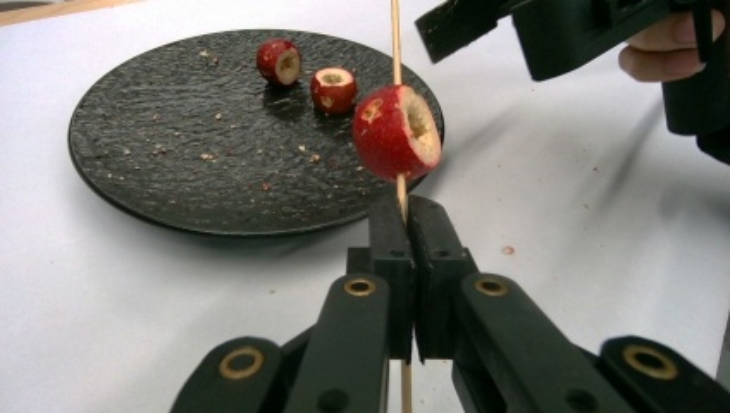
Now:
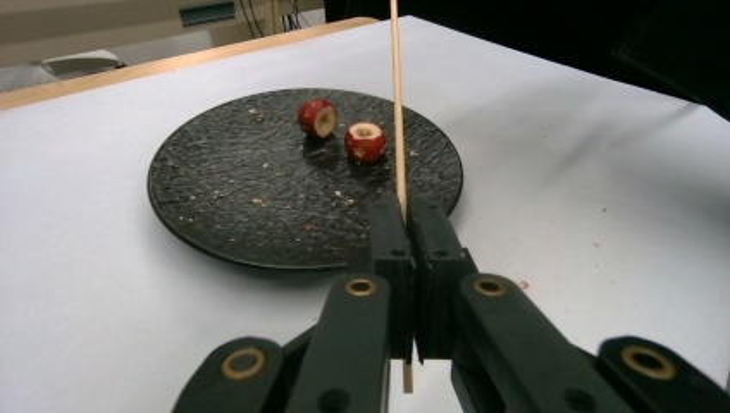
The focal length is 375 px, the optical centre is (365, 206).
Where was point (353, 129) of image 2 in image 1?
[320, 75]
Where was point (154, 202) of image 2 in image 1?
[75, 156]
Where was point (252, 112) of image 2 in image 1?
[203, 55]
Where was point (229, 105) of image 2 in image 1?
[176, 46]
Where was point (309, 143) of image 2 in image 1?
[270, 92]
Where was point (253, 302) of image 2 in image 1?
[200, 273]
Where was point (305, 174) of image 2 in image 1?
[265, 127]
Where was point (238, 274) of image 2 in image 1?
[183, 241]
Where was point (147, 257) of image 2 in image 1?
[72, 222]
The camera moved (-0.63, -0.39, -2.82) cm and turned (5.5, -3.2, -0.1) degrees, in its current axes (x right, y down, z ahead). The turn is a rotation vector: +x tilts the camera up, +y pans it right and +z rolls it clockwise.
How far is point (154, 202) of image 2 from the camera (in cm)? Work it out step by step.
In image 1: (75, 156)
Lens distortion: small
Corrected for the turn = (75, 156) rotated by (-5.5, 3.2, 0.1) degrees = (109, 193)
Parallax in x = 109 - 154 = -45 px
Pixels from centre = 109 - 365 = -256 px
Depth = (focal length * move right - pixels from centre * move ahead) / parallax = (375 * (-0.63) - (-256) * (-2.82)) / (-45) = (-236.25 - 721.92) / (-45) = -958.17 / (-45) = 21.3 cm
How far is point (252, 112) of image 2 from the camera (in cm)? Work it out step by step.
In image 1: (203, 55)
Lens distortion: small
Corrected for the turn = (203, 55) rotated by (-5.5, 3.2, 0.1) degrees = (232, 98)
Parallax in x = 232 - 252 = -20 px
Pixels from centre = 232 - 365 = -133 px
Depth = (focal length * move right - pixels from centre * move ahead) / parallax = (375 * (-0.63) - (-133) * (-2.82)) / (-20) = (-236.25 - 375.06) / (-20) = -611.31 / (-20) = 30.6 cm
